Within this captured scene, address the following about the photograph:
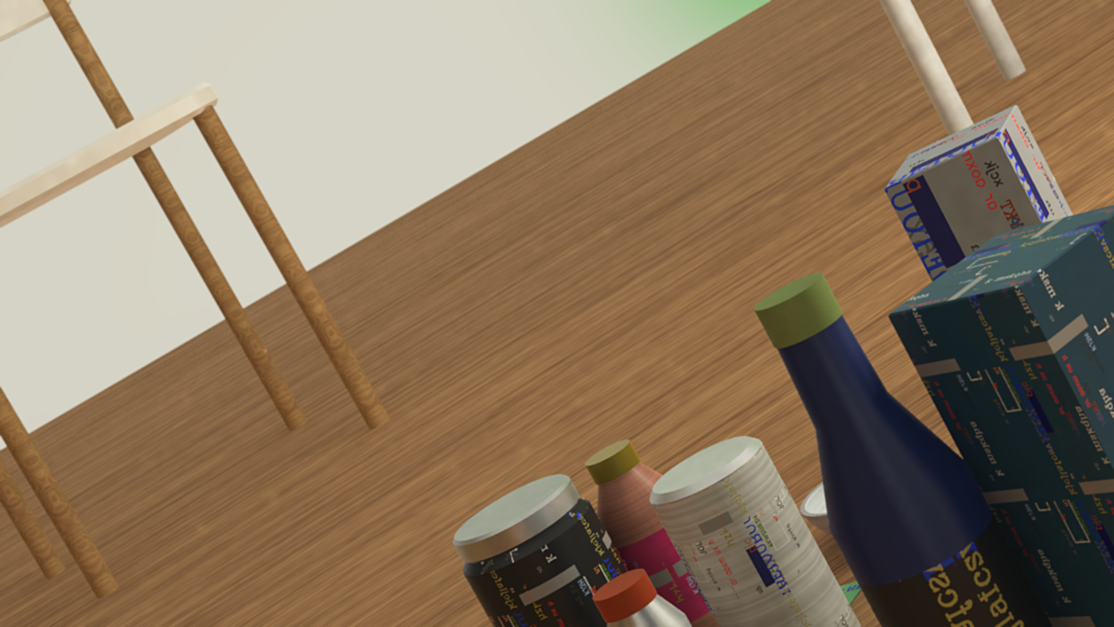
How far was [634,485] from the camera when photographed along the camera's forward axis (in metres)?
1.284

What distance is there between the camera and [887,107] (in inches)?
117.42

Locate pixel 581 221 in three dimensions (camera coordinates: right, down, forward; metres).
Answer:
(0.039, -0.149, 3.578)

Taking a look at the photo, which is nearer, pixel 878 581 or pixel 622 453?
pixel 878 581

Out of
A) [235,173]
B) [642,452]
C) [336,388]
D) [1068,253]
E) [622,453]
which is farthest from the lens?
[336,388]

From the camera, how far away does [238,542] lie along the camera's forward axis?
2.421 meters

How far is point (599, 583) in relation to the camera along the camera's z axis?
1.238 metres

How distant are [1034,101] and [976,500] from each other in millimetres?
1641

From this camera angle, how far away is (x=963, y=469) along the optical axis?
86.1 cm

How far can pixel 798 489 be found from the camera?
1486 mm

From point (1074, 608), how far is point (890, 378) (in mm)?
763

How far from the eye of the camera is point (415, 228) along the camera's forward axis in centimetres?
514.9

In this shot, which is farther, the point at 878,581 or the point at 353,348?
the point at 353,348

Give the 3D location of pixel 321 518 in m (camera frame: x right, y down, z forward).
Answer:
(-0.245, 0.213, 2.298)

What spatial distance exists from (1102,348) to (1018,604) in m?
0.109

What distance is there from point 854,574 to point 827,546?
0.470 metres

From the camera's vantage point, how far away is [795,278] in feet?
7.188
